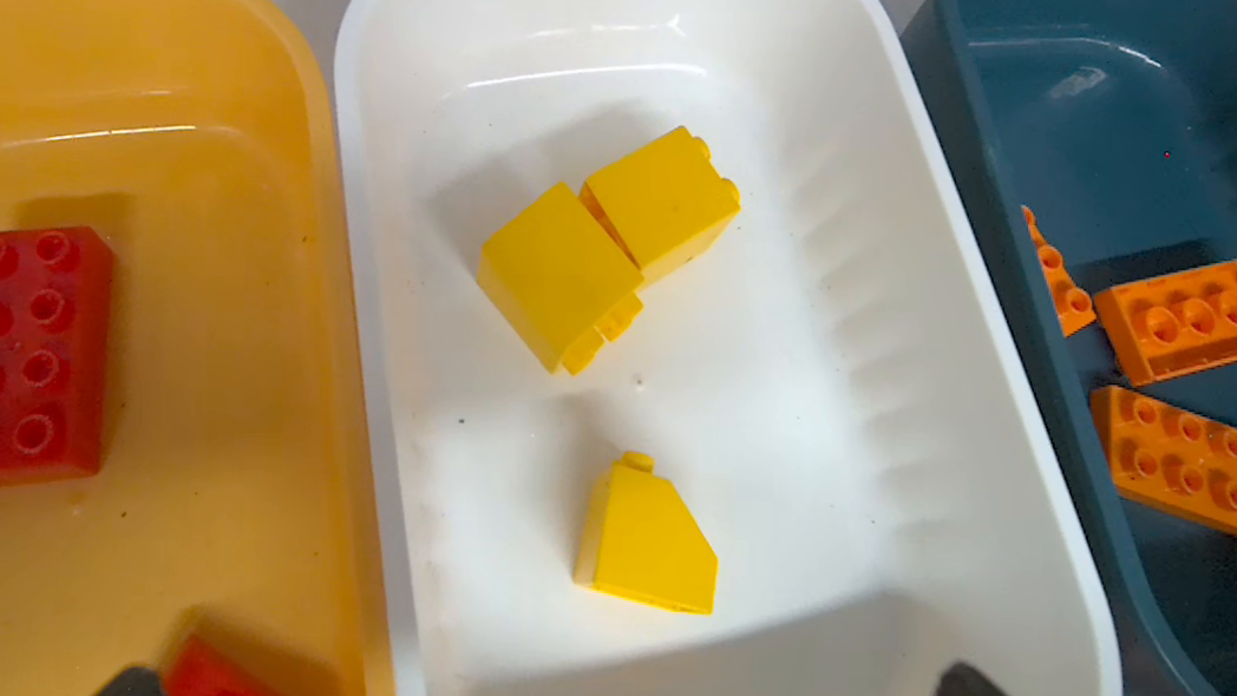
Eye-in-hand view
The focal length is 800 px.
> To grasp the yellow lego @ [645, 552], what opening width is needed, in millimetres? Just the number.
32
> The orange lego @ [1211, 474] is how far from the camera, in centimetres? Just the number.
26.0
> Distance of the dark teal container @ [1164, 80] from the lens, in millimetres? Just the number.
322
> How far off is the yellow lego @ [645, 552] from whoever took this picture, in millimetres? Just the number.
206
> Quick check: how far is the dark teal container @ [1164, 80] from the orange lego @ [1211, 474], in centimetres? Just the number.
15.1
